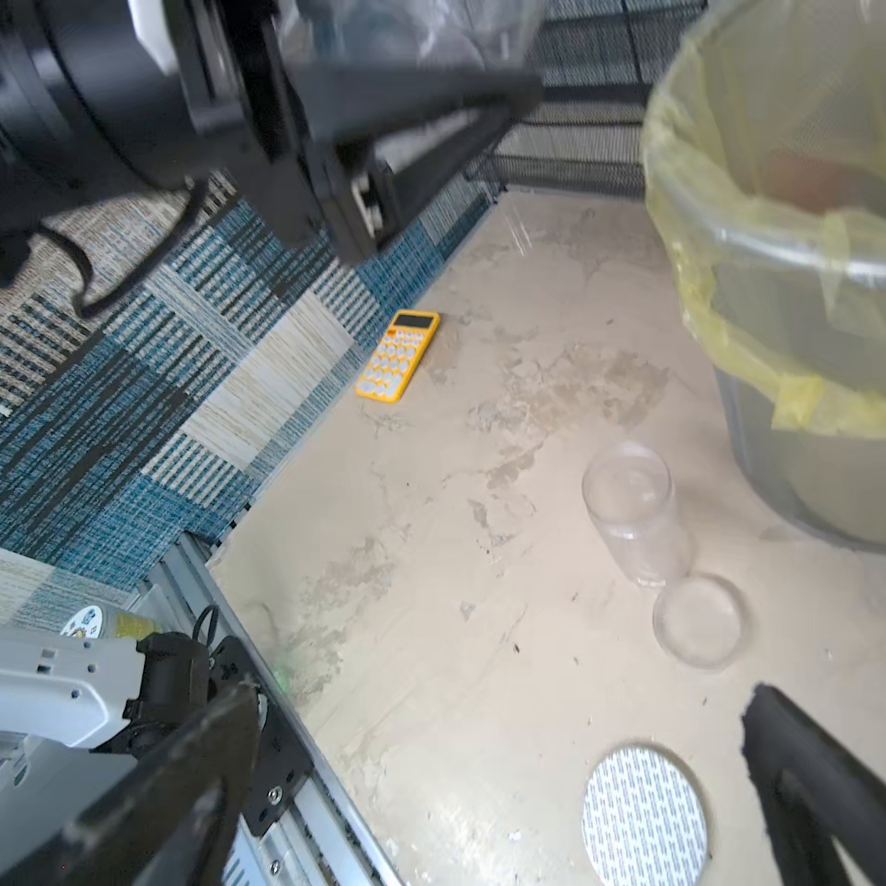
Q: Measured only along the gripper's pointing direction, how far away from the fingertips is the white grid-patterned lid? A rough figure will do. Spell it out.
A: Fourteen centimetres.
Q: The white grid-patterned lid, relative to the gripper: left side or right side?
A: Right.
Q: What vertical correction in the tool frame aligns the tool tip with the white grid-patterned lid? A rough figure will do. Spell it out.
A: Twenty-eight centimetres down.
